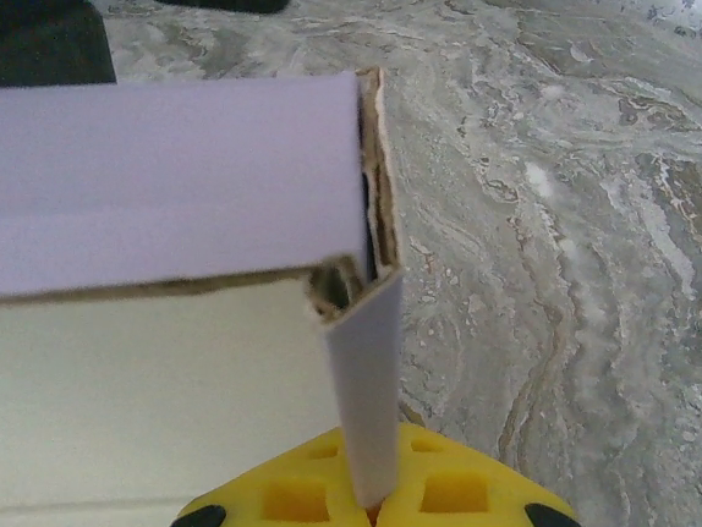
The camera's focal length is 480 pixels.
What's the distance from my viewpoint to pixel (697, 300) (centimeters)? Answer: 20.7
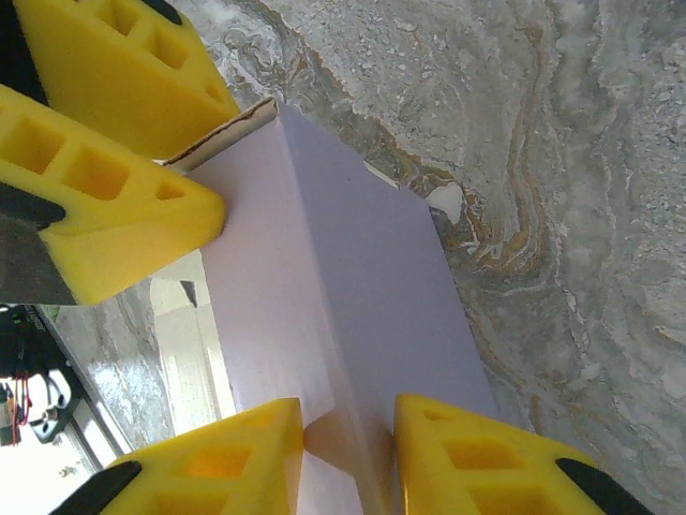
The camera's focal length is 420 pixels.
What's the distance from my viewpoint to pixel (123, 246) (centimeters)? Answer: 9.0
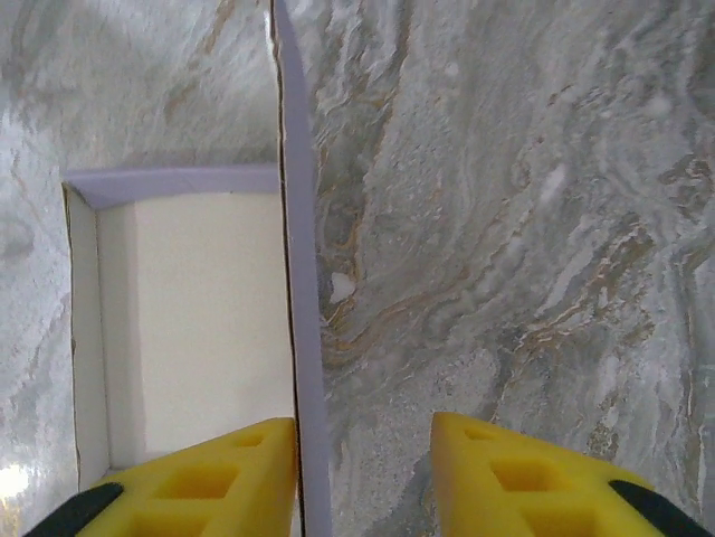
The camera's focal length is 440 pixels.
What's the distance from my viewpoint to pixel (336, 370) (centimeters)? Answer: 30.9
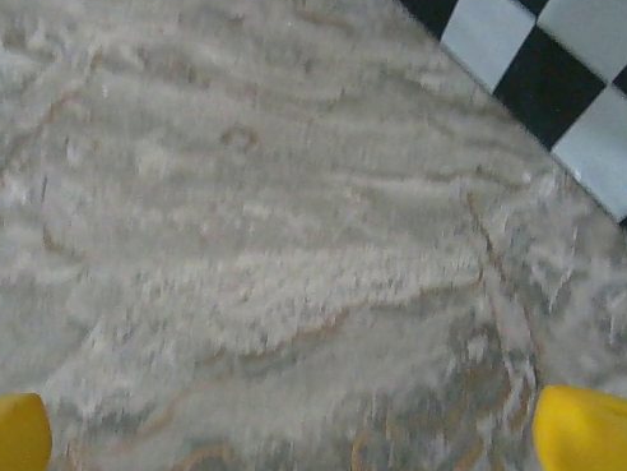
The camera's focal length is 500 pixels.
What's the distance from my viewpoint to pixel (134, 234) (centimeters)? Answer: 17.3
